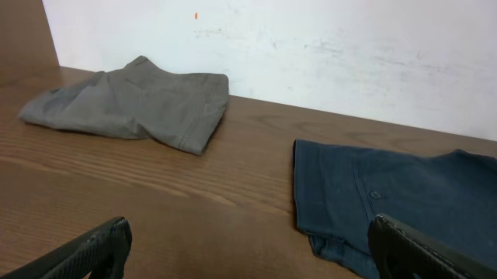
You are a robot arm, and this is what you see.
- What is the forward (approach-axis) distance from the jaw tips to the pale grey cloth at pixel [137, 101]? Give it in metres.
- Something like 0.377 m.
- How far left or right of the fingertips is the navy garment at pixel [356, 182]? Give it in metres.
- Should be 0.155 m to the right.
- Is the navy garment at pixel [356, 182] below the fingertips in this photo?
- No.
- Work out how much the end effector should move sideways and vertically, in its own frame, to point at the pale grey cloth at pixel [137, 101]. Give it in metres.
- Shift 0.209 m to the left and 0.068 m down.
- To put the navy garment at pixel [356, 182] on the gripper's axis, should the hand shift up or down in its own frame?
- In the gripper's frame, pointing straight at the navy garment at pixel [356, 182] requires the gripper to move down.
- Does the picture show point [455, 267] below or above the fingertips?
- In the picture, point [455, 267] is below the fingertips.
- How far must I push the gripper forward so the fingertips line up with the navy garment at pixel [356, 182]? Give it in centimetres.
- About 23.3 cm along the axis.
